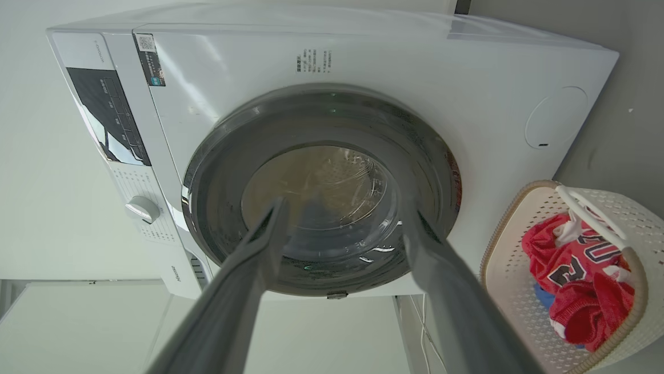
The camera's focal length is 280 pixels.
At what distance from the camera does the spot at pixel (618,51) appear? -> 1.3 feet
For this image, is the spot at pixel (614,126) less than 3 feet away from the camera? (yes/no) -> Yes
How far is the spot at pixel (82,299) from where the picture was taken? -> 4.6 feet
Tell me how far into the scene the spot at pixel (72,274) sits, measured from the camera. -> 4.8 feet
